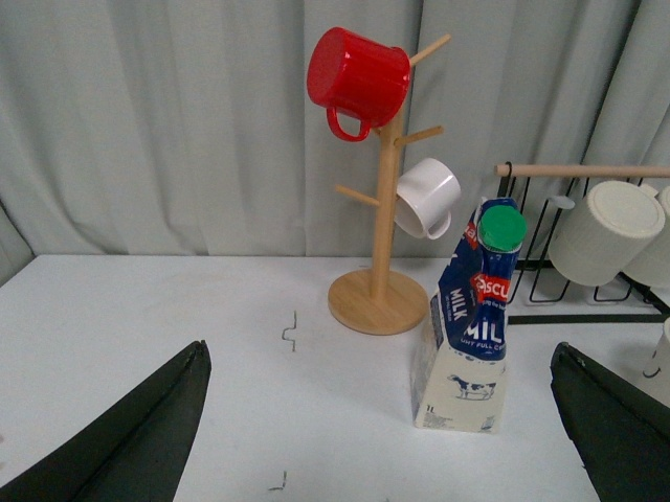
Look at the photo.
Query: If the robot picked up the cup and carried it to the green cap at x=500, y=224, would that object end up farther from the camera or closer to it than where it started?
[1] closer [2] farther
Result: 1
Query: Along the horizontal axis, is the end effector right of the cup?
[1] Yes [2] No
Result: 2
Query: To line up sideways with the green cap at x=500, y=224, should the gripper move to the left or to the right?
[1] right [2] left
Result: 1
